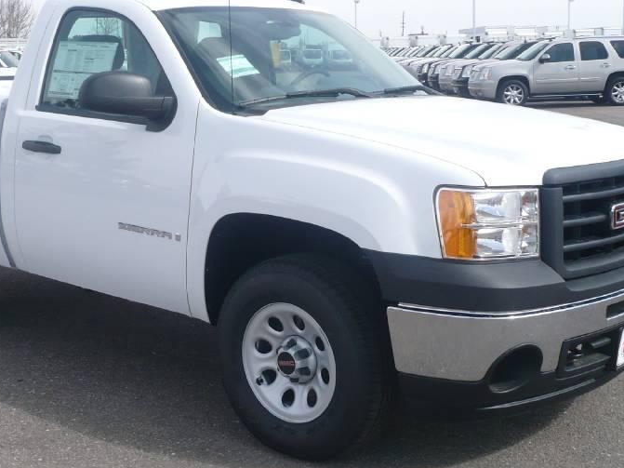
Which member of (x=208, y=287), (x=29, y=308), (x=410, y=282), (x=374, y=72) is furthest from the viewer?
(x=29, y=308)

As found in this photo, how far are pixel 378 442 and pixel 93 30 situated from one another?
2.47 meters

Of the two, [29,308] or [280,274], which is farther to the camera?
[29,308]

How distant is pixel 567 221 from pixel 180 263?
166 cm

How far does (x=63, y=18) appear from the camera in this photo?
199 inches

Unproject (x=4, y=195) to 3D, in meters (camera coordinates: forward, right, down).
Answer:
(5.15, -1.61, -0.20)

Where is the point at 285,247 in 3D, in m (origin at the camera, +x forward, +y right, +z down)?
(4.39, -0.11, 0.06)

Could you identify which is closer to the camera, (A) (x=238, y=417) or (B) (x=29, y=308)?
(A) (x=238, y=417)

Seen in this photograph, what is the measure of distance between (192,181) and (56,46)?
136 centimetres

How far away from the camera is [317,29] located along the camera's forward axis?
5.26m

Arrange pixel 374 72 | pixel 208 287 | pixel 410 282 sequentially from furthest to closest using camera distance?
pixel 374 72, pixel 208 287, pixel 410 282

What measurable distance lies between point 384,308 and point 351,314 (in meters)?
0.15

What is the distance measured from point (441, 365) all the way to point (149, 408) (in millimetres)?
1634

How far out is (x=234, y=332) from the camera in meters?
4.22

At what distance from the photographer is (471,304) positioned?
3.61m

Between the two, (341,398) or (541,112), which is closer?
(341,398)

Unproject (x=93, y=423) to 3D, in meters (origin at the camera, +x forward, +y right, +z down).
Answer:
(4.52, -0.99, 0.86)

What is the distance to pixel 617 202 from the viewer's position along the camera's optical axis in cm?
409

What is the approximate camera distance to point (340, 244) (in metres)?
3.99

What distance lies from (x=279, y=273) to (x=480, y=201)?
877mm

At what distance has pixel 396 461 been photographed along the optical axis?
416cm

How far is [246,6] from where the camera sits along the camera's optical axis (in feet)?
17.0

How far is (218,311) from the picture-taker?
14.8 ft
